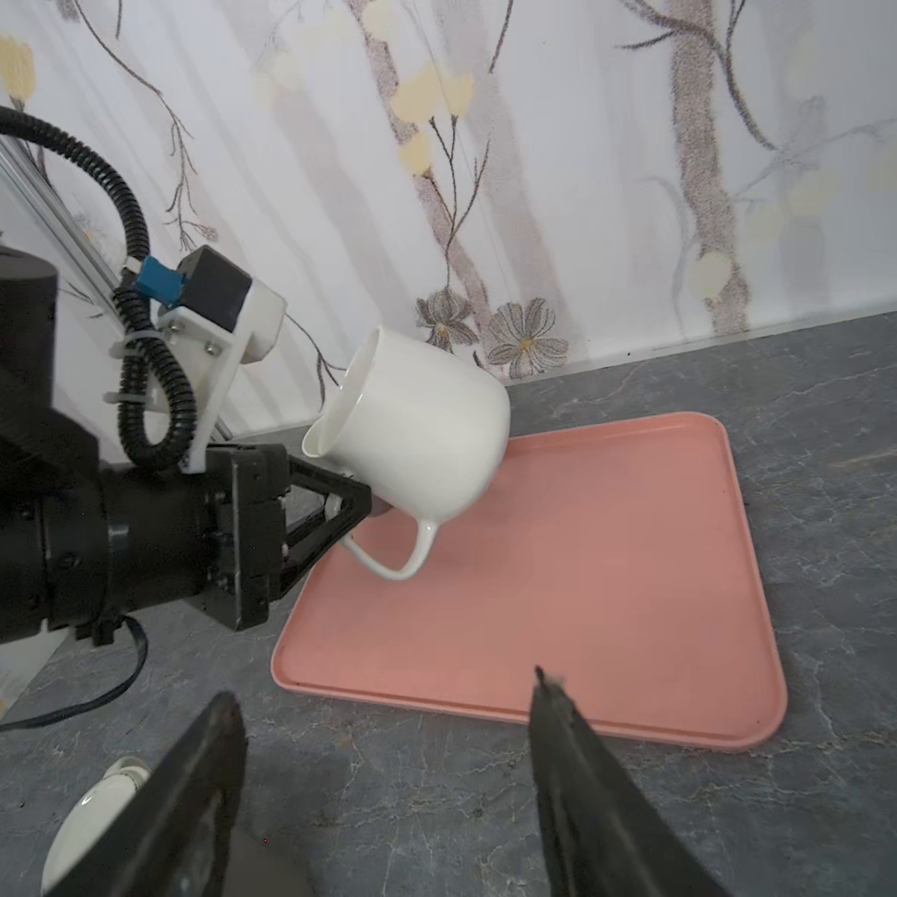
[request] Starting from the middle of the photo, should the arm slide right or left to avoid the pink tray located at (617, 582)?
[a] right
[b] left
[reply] [b] left
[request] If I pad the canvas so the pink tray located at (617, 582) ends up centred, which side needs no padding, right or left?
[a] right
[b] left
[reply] [b] left
